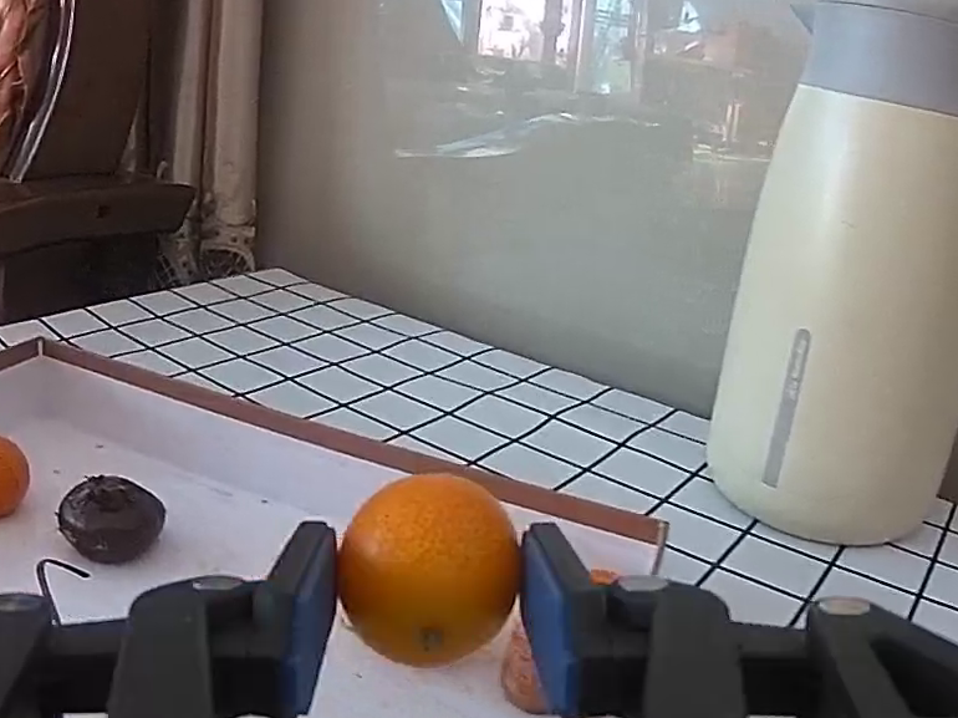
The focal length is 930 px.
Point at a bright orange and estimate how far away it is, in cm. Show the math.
Position in the image: (427, 571)
Endpoints: (428, 474), (428, 665)
Apparent span = 665 - 474 = 191 px
True span: about 3.0 cm
Distance from the camera = focal length * true span / apparent span = 930 * 3.0 / 191 = 14.6 cm
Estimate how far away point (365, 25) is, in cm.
75.3
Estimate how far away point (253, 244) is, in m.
0.861
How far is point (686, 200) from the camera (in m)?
0.601
